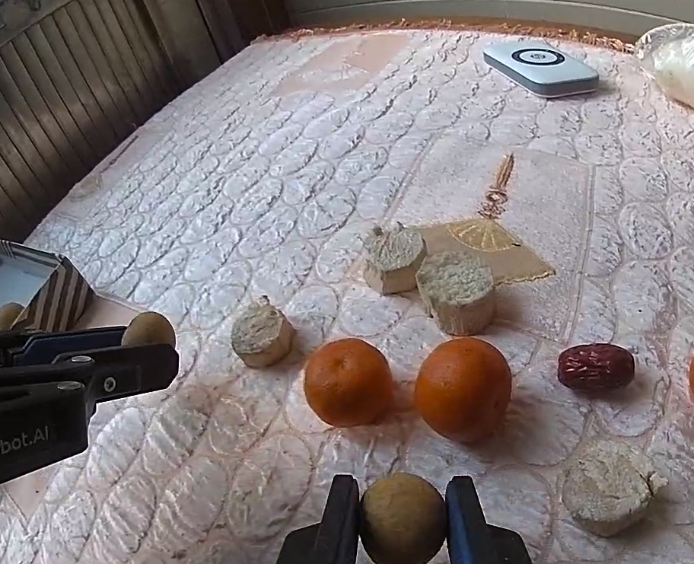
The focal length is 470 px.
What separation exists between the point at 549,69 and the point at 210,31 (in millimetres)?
584

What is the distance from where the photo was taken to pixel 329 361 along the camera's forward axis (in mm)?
164

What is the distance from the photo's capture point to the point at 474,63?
1.223 feet

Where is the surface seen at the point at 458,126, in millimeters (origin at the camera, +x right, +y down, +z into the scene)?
(72, -108, 301)

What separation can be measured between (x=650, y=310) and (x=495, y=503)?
107 mm

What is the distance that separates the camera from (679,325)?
0.16 meters

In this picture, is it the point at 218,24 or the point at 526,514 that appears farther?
the point at 218,24

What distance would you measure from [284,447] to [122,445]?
86mm

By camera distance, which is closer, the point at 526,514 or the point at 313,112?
the point at 526,514

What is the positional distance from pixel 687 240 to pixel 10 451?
0.913ft

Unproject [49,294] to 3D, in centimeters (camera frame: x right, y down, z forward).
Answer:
(-18.3, -0.1, 24.7)

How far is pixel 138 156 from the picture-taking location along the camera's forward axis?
1.398 feet

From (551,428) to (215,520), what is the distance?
0.13m

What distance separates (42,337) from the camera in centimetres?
15.9

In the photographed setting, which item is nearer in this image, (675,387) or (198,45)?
(675,387)

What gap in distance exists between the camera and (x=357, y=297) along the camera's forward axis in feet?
0.70

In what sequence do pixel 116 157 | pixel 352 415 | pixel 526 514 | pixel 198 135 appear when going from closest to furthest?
pixel 526 514 < pixel 352 415 < pixel 198 135 < pixel 116 157

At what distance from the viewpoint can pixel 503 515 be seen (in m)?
0.13

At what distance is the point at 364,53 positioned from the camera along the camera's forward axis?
17.42 inches

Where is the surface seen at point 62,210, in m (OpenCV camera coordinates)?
(-0.287, -0.085, 0.410)

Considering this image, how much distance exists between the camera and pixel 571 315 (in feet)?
0.59

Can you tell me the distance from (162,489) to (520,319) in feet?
0.55

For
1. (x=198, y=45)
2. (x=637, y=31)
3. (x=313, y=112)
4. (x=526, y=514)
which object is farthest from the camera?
(x=198, y=45)
